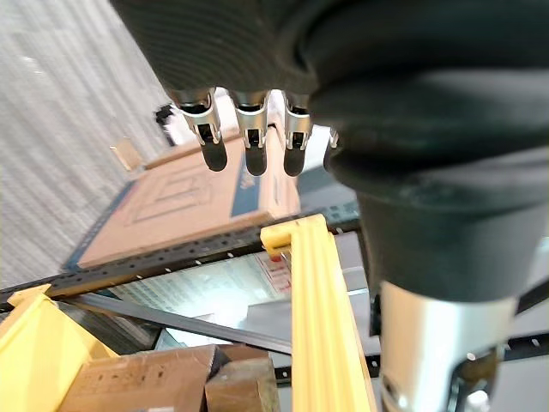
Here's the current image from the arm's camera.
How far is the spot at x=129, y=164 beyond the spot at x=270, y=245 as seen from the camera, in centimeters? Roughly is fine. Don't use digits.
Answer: sixty-two centimetres
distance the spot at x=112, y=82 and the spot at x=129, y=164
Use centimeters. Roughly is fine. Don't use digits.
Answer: thirty-five centimetres
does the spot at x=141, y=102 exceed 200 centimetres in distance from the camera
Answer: no
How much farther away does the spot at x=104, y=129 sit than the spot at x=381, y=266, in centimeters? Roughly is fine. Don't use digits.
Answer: eighty-eight centimetres
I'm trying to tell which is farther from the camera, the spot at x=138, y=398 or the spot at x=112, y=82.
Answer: the spot at x=112, y=82
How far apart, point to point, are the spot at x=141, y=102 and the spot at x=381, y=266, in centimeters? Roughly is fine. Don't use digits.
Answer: one hundred forty-one centimetres
